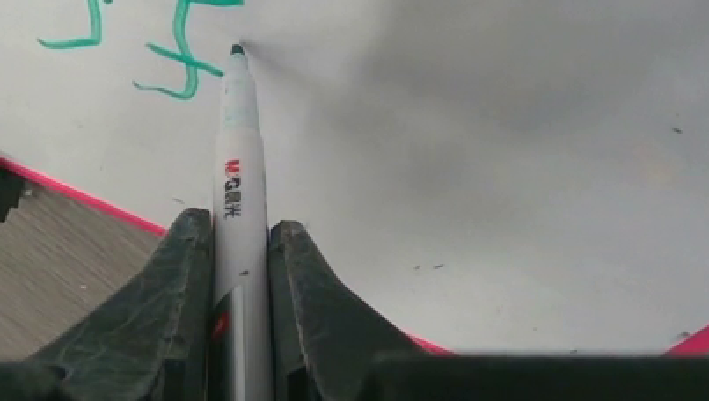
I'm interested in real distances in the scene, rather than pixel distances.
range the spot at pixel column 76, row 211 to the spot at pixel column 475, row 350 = 18 cm
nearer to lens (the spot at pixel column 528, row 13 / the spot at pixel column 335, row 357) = the spot at pixel column 335, row 357
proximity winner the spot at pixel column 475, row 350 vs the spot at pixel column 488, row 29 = the spot at pixel column 488, row 29
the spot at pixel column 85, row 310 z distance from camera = 34 cm
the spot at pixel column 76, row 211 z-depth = 33 cm
